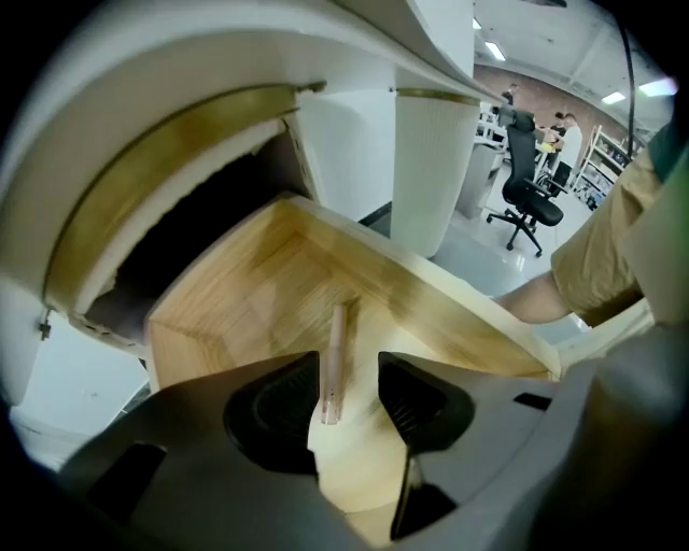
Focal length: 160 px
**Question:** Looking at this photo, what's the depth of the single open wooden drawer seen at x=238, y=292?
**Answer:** 17.9 centimetres.

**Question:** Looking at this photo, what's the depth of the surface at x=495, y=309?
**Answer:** 7.3 centimetres.

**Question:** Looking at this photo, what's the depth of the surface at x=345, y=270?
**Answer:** 17.4 centimetres.

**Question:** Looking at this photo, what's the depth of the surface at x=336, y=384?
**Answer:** 14.1 centimetres.

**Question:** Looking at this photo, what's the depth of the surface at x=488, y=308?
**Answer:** 7.5 centimetres.

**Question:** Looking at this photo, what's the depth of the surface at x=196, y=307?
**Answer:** 14.0 centimetres.

